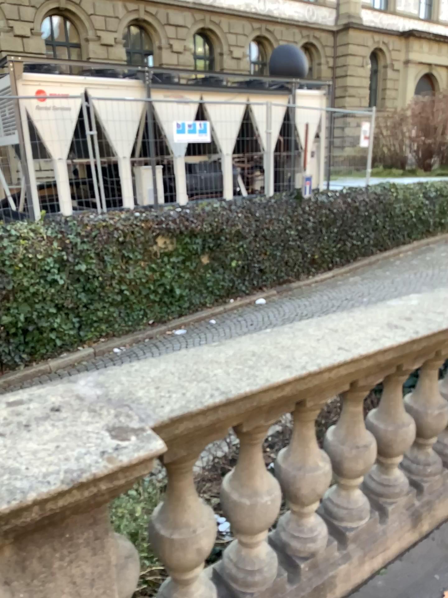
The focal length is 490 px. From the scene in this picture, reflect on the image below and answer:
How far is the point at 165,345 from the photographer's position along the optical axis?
1510 millimetres

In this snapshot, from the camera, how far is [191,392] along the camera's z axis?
46.9 inches

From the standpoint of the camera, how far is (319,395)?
1.56 meters

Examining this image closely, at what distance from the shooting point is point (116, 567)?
3.67 feet

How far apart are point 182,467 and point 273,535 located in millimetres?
574

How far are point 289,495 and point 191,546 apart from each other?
45 cm

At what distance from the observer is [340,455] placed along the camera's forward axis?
73.2 inches

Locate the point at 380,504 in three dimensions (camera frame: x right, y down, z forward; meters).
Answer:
(0.66, 0.89, 2.06)

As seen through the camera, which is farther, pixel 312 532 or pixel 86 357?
pixel 312 532

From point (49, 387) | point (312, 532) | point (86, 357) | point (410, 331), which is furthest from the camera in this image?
point (312, 532)

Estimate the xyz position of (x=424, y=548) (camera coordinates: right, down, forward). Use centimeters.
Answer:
(88, 112, 215)

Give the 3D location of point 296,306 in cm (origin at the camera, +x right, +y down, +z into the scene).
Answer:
(29, 5, 193)

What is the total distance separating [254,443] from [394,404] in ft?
2.59

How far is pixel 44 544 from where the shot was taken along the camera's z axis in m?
1.00

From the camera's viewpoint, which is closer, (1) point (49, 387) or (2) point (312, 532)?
(1) point (49, 387)

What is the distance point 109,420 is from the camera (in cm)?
106

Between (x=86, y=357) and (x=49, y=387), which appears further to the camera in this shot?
(x=86, y=357)

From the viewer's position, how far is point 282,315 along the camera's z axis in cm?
183

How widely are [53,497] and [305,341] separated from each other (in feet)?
2.96

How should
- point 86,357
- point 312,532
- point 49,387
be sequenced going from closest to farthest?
point 49,387, point 86,357, point 312,532

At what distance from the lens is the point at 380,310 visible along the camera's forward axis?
1.86 m

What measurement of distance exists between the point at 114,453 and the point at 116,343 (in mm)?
602

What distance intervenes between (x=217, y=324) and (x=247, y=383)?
489 millimetres
